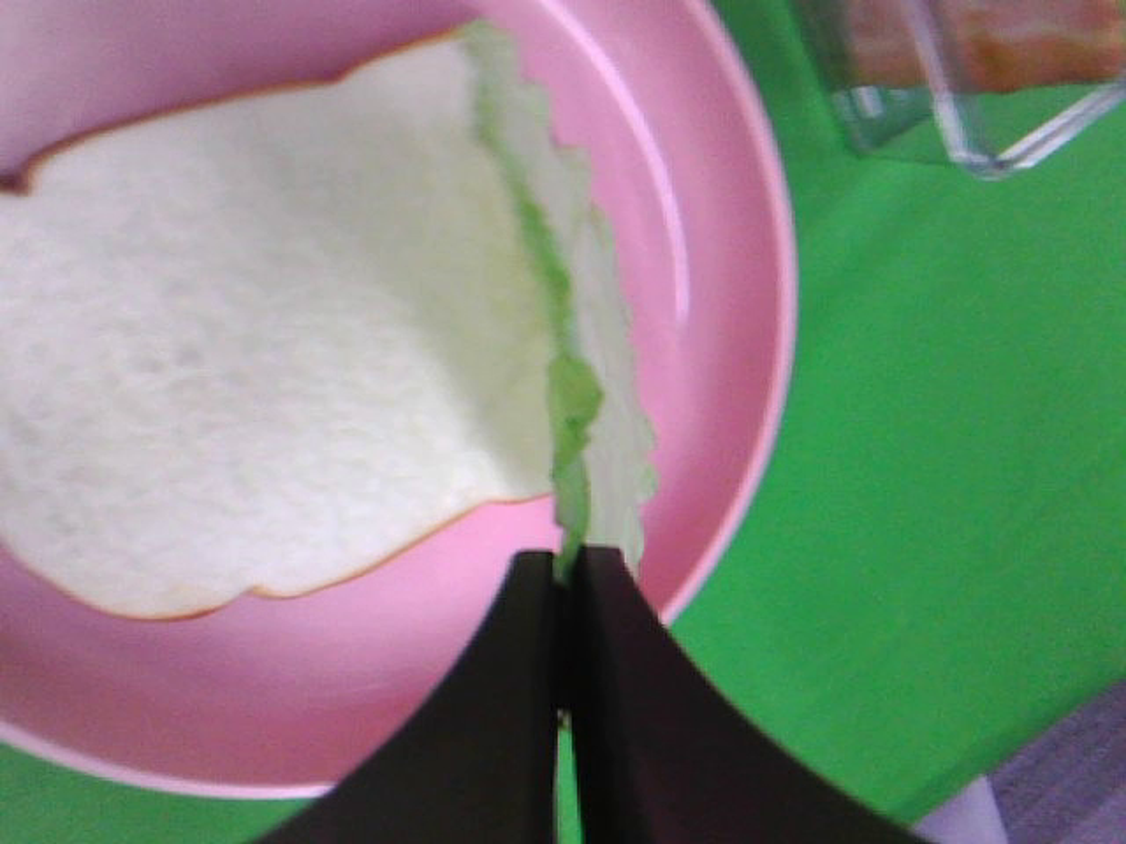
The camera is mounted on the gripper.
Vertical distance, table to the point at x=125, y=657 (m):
0.015
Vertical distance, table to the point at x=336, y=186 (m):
0.030
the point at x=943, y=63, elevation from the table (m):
0.049
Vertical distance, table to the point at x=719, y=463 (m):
0.023
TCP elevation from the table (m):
0.103
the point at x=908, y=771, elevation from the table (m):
0.000
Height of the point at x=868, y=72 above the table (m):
0.019
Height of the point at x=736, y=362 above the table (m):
0.022
